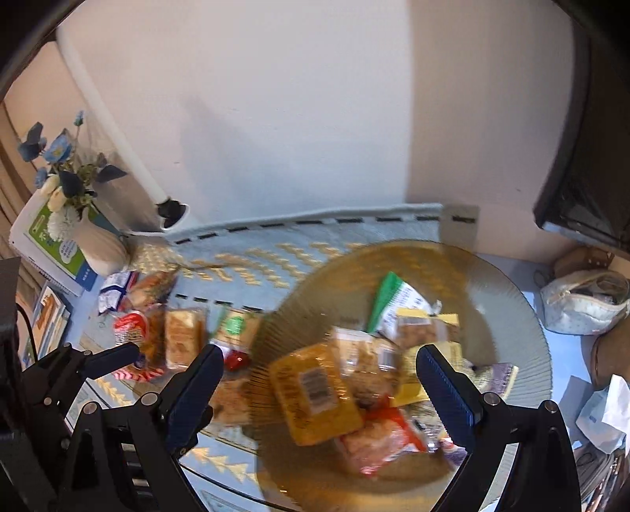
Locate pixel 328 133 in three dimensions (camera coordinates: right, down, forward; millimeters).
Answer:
(12, -144, 208)

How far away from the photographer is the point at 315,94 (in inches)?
6.82

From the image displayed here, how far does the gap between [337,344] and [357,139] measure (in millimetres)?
199

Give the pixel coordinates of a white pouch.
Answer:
(587, 303)

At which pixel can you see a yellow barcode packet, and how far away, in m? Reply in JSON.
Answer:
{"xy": [315, 398], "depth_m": 0.169}

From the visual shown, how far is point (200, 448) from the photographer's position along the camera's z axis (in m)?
0.214

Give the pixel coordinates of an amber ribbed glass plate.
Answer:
[524,315]

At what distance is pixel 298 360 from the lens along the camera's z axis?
0.603 ft

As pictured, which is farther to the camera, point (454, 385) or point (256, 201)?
point (256, 201)

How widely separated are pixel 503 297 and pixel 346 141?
0.731ft

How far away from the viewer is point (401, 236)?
23.8 cm

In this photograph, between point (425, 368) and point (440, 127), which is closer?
point (425, 368)

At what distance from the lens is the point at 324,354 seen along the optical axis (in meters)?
0.179

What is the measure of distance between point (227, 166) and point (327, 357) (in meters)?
0.251

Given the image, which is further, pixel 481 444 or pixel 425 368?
pixel 425 368

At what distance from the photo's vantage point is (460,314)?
23.7 centimetres

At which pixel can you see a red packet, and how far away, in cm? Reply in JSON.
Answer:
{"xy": [378, 441], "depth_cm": 15.7}

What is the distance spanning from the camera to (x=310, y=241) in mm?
266

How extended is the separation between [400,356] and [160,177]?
40.8 cm

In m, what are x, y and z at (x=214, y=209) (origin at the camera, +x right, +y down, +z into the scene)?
(-0.160, -0.110, 0.344)

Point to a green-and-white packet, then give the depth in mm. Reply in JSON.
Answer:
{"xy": [394, 303], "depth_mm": 228}

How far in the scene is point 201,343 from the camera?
0.857ft
